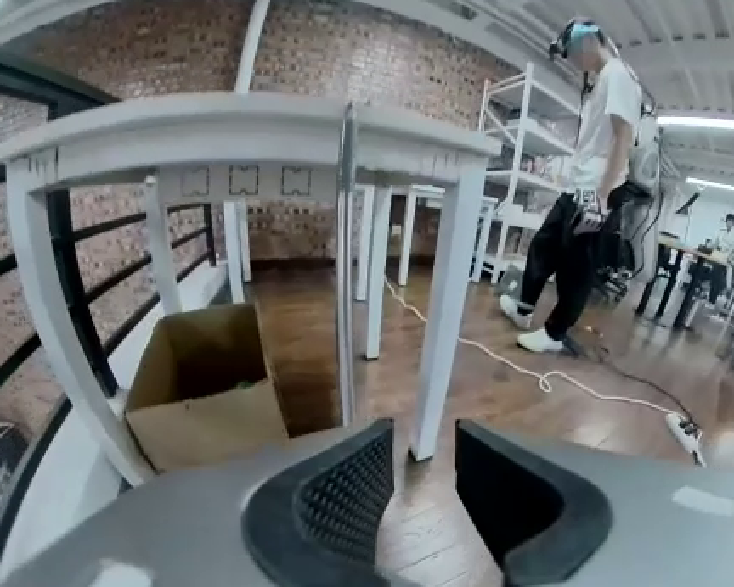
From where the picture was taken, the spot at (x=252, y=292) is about 163 centimetres away.
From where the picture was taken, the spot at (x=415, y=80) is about 185 centimetres away.
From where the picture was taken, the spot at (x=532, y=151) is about 214 centimetres away.
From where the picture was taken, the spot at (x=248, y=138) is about 29 centimetres away.
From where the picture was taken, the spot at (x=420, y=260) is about 248 centimetres away.
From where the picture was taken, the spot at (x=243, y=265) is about 176 centimetres away.
